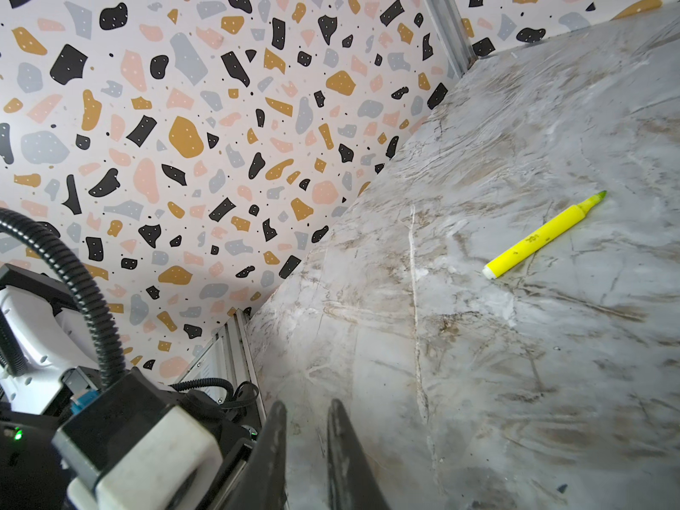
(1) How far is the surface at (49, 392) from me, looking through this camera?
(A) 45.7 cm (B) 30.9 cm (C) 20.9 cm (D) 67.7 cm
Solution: (C)
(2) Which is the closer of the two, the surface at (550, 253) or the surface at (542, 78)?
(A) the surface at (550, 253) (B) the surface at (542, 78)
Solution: (A)
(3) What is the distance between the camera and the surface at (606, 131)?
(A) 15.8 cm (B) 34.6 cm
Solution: (B)
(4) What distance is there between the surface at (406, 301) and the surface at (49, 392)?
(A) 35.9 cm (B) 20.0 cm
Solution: (A)
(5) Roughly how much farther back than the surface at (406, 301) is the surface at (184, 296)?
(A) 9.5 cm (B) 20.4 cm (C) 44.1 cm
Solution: (B)
